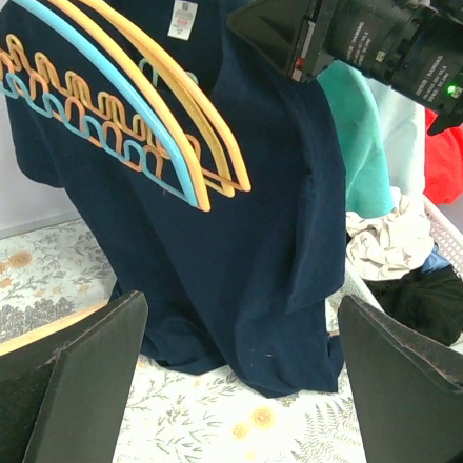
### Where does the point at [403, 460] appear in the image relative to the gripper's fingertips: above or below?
below

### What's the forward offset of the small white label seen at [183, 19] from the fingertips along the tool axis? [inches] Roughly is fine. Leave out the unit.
13

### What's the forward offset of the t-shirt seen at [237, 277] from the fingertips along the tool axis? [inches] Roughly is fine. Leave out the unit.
10

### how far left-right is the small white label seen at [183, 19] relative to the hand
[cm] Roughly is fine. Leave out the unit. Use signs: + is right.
-6

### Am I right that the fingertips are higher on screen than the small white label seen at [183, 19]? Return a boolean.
false

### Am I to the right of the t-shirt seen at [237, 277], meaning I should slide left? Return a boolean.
true

